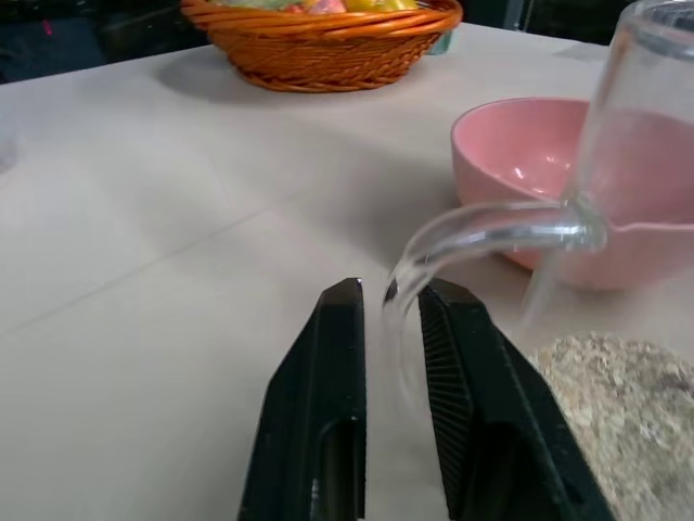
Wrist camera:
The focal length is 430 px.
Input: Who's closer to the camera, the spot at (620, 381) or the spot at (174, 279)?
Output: The spot at (620, 381).
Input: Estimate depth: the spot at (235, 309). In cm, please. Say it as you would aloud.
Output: Eighteen centimetres.
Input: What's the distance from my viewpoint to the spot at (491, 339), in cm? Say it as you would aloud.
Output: Seven centimetres.
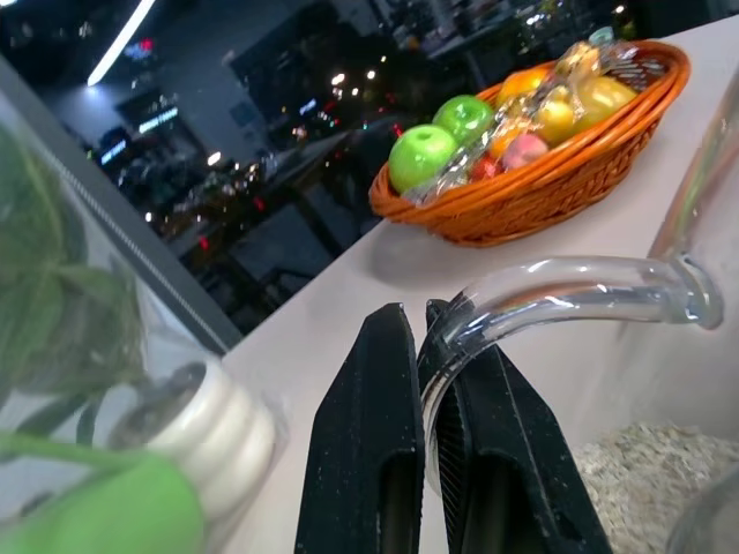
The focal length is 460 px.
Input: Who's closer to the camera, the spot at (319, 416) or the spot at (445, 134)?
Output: The spot at (319, 416).
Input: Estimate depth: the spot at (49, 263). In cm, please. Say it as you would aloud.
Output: Twenty-one centimetres.
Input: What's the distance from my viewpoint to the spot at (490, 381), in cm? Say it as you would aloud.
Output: Seven centimetres.
